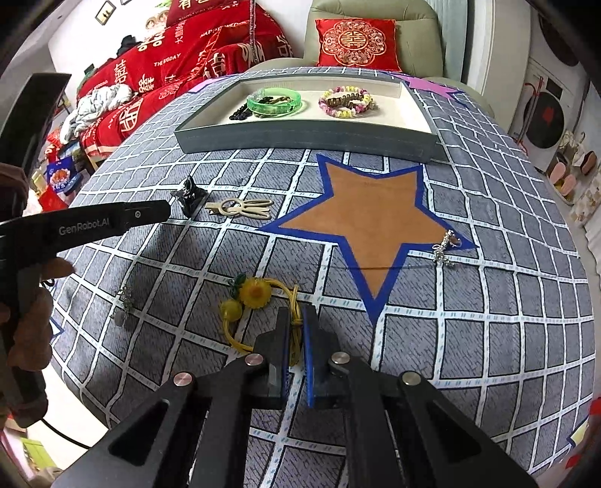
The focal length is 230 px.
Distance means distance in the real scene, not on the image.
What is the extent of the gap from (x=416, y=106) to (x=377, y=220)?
7.96 inches

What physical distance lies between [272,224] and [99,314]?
0.561 feet

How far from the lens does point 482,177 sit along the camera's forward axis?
17.9 cm

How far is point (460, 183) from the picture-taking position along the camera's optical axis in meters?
0.176

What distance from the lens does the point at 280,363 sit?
0.243ft

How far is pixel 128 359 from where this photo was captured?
0.121 metres

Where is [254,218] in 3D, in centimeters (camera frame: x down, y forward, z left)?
(-2.9, 17.2, 3.0)

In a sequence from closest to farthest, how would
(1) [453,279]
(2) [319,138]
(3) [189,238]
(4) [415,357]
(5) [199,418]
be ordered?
(5) [199,418] < (4) [415,357] < (1) [453,279] < (3) [189,238] < (2) [319,138]

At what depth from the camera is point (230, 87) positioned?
0.307 meters

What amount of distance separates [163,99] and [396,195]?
1.400m

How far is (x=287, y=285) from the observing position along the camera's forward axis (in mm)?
142

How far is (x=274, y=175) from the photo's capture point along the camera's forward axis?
0.646 feet

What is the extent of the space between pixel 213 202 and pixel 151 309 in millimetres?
104

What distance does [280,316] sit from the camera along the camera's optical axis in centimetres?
10.6

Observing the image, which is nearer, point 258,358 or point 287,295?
point 258,358

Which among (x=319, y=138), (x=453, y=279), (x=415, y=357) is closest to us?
(x=415, y=357)

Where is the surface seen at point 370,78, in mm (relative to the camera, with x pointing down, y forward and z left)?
(-293, 280, -125)

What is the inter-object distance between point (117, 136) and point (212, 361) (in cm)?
178.8

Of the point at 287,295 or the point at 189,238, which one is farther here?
the point at 189,238

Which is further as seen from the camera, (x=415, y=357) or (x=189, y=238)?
(x=189, y=238)

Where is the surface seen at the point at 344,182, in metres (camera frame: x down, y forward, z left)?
(-0.063, 0.185, -0.042)

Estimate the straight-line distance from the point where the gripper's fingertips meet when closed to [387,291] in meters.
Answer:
0.058

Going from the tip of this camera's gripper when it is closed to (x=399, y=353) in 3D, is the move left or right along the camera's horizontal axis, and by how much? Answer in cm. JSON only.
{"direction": "right", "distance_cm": 5.7}

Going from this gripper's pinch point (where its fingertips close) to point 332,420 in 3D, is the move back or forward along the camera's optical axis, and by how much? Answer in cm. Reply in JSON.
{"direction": "back", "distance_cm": 3.2}

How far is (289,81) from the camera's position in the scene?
0.316 metres

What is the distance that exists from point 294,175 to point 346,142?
0.064 meters

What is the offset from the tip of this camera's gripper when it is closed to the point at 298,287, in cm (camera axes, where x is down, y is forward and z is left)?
(-1.8, 1.1, -0.1)
